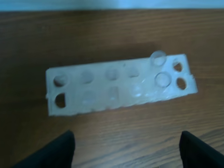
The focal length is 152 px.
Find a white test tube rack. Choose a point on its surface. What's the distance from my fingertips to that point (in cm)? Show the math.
Where the fingertips would meet: pixel (126, 140), depth ≈ 9.7 cm
White test tube rack: pixel (119, 88), depth ≈ 18.8 cm
Ahead = object depth − fingertip depth = 18.8 − 9.7 = 9.1 cm
Right of the fingertips ≈ -0.9 cm
Down from the fingertips ≈ -3.0 cm
Distance = √(ahead² + right² + down²) = √(9.1² + (-0.9)² + (-3.0)²) = 9.6 cm
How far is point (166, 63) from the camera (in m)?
0.20
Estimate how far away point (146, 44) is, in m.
0.30
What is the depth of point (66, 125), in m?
0.25
